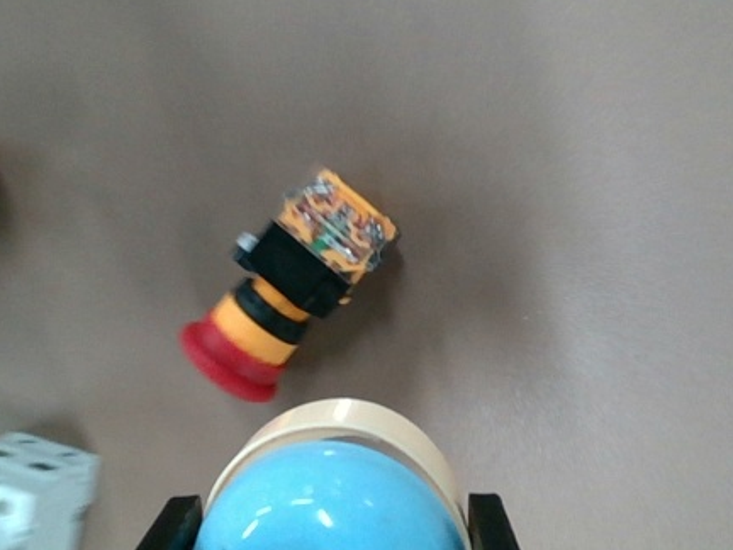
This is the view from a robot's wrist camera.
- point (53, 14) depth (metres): 0.24
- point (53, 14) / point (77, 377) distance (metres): 0.14
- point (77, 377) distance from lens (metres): 0.25
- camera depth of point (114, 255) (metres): 0.25
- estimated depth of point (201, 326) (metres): 0.21
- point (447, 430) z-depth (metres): 0.23
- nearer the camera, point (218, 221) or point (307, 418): point (307, 418)
